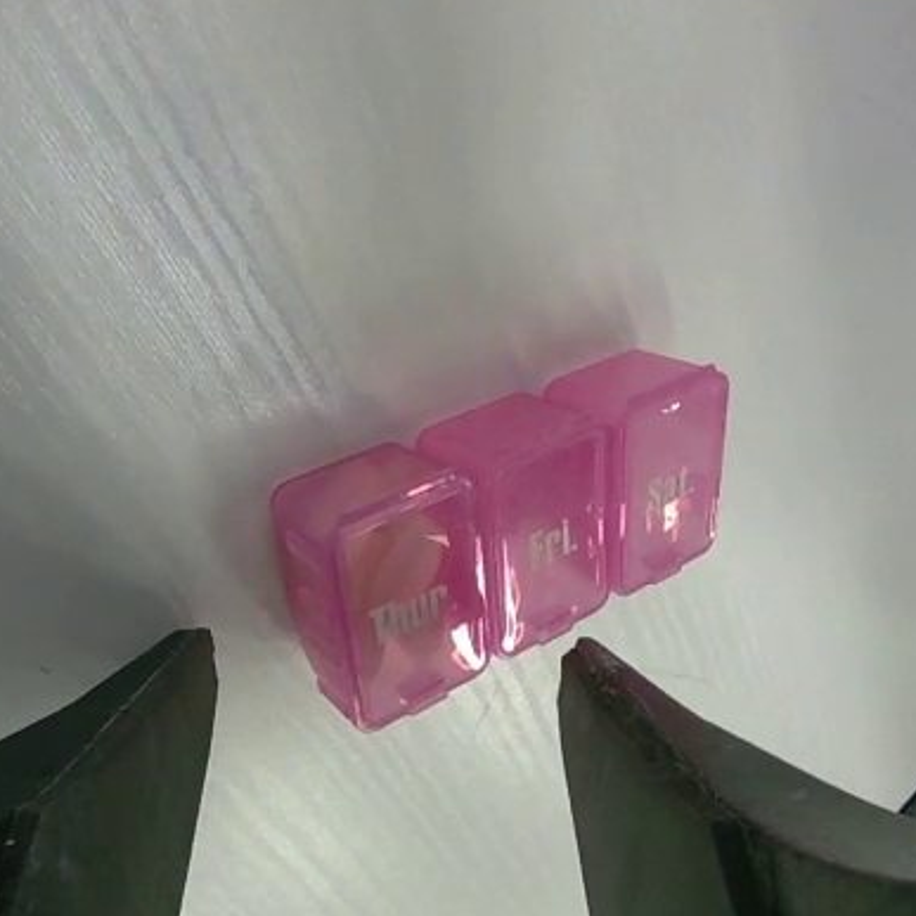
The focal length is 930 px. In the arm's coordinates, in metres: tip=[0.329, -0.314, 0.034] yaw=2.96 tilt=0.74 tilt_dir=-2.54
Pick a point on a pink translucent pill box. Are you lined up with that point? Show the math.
Pink translucent pill box: pixel (379, 547)
Going straight down, the gripper lands at: (380, 662)
Offset right in the image ≈ -0.002 m
Offset up in the image ≈ 0.022 m
Image right, in the arm's axes = (cos(yaw), sin(yaw)) = (cos(2.96), sin(2.96)) = (-0.984, 0.181)
Image up, in the arm's axes = (-sin(yaw), cos(yaw)) = (-0.181, -0.984)
Move = offset right · image right + offset up · image up = -0.002 · (-0.984, 0.181) + 0.022 · (-0.181, -0.984) = (-0.002, -0.022) m
New position = tip + move = (0.329, -0.314) + (-0.002, -0.022) = (0.327, -0.336) m
Length of the move = √((-0.002)² + (-0.022)²) = 0.022 m
Lined up (within 0.02 m)? 0.022 ≥ 0.02, so no
